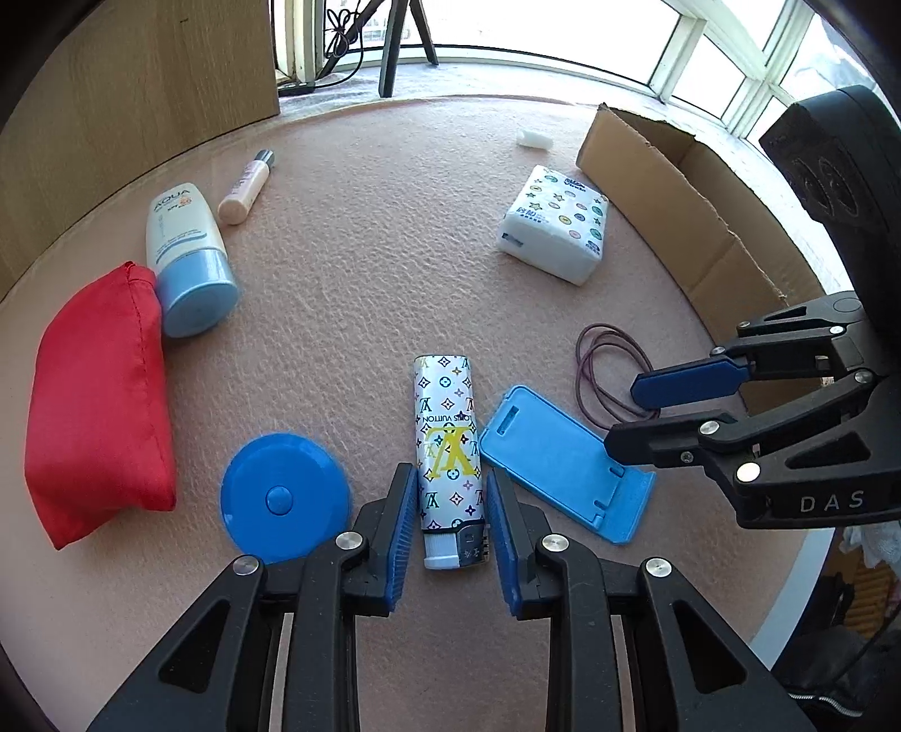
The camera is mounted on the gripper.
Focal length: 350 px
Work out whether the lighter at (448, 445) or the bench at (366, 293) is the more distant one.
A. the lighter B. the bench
B
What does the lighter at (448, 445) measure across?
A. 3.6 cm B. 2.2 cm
B
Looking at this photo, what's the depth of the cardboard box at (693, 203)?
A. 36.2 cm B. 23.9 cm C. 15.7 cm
C
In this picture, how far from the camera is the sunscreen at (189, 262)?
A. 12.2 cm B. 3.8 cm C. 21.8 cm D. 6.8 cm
A
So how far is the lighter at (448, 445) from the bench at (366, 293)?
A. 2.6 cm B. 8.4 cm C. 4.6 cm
B
